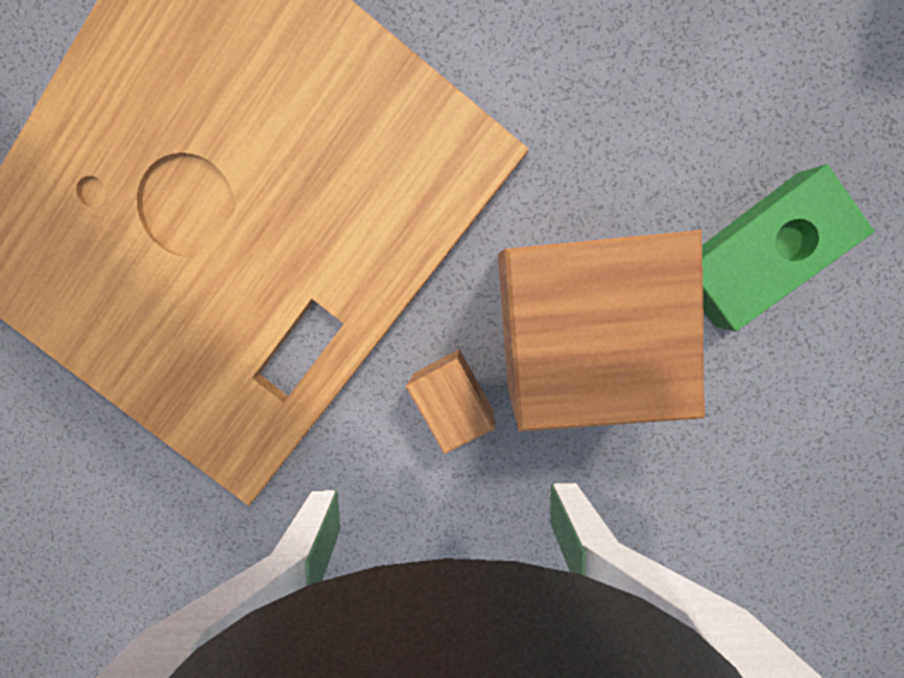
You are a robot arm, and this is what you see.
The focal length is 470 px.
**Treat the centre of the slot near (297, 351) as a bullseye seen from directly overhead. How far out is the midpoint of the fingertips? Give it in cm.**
7.8

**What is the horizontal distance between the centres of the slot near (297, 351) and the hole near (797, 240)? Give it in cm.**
20.7

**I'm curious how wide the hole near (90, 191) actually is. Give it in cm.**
1.3

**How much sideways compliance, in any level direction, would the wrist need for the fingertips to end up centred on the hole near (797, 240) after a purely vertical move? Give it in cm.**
15.4

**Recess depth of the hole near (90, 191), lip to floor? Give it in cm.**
0.3

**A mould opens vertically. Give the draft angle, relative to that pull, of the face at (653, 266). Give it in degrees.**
90

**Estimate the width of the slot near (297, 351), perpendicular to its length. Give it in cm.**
1.8

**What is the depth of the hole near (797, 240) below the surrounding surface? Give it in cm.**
1.0

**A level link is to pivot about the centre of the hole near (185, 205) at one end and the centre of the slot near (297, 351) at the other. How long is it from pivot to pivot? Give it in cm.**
7.8

